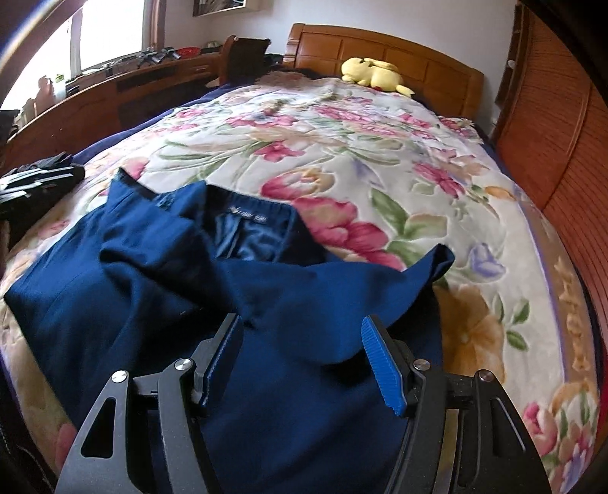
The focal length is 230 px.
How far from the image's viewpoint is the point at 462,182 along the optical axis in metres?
0.54

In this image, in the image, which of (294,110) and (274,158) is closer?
(274,158)

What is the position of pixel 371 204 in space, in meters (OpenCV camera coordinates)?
(0.118, -0.093, 0.398)

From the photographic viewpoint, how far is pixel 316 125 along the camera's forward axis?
26.37 inches

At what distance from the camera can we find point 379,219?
375 mm

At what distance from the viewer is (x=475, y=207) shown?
459 mm

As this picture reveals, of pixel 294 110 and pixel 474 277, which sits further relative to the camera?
pixel 294 110

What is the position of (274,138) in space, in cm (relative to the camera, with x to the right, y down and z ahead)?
(-8.2, -31.1, 55.4)

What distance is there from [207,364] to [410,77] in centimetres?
197.5

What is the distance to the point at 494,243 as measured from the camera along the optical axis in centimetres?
37.7

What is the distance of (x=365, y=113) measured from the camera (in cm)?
91.4

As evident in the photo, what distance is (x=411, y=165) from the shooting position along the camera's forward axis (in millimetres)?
536

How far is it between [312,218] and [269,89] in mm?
1191

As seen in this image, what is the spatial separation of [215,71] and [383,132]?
1634mm

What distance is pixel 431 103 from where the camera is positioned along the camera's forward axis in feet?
4.22

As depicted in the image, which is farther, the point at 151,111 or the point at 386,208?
the point at 151,111

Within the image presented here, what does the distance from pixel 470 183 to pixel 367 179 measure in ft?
1.20
